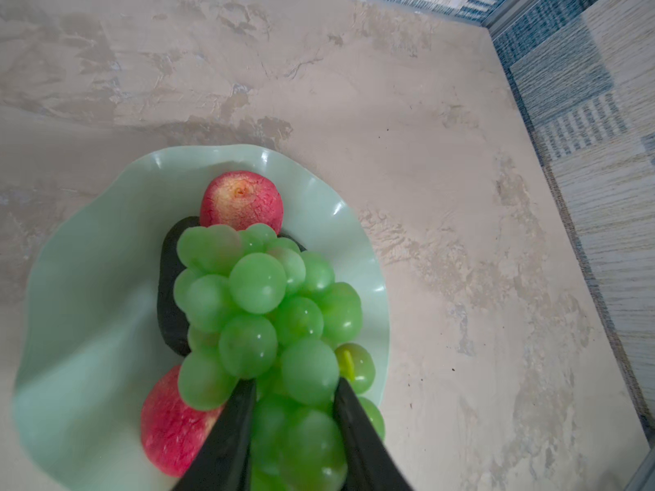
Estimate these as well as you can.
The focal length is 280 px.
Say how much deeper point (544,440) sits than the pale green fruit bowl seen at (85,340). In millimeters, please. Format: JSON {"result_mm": 238}
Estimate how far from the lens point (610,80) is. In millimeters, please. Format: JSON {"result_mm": 501}
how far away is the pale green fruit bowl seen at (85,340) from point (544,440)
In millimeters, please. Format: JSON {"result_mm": 489}
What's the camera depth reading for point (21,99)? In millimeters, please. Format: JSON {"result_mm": 180}
